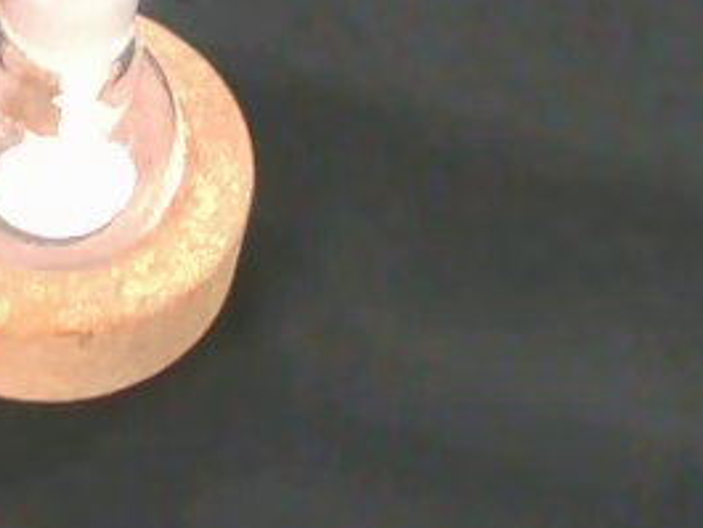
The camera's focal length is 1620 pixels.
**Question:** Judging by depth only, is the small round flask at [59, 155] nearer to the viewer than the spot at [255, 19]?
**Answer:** Yes.

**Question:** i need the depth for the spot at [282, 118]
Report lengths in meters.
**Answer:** 0.359 m.

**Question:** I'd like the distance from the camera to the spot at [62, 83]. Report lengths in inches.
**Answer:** 10.9 in.

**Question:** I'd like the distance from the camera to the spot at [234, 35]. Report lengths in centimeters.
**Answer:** 36.7 cm.

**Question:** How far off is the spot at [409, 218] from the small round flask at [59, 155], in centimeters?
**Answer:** 8.8 cm.

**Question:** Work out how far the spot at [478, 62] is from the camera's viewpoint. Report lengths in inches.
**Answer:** 14.9 in.

